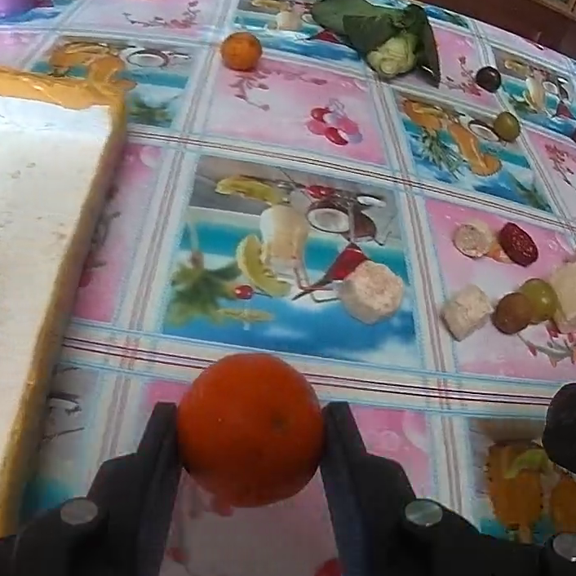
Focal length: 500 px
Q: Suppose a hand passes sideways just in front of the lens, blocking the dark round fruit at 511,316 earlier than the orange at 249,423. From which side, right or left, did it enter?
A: Right.
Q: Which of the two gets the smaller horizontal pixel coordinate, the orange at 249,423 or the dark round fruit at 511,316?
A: The orange.
